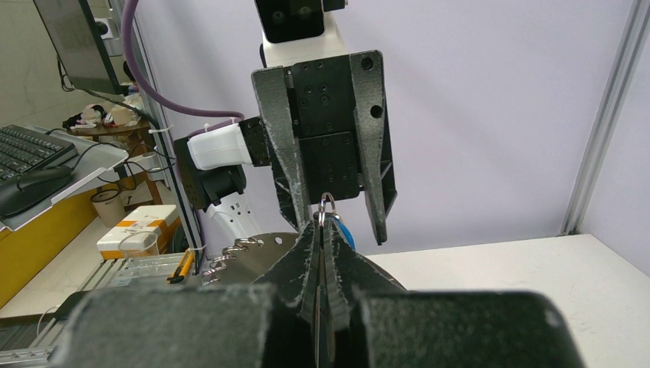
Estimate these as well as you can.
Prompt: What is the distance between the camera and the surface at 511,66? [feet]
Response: 2.3 ft.

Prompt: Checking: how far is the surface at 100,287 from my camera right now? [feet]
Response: 2.7 ft.

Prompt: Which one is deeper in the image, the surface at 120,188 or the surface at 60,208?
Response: The surface at 120,188.

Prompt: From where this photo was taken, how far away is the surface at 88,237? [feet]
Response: 8.1 ft.

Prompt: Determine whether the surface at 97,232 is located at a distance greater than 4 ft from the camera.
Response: Yes.

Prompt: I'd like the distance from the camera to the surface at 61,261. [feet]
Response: 7.3 ft.

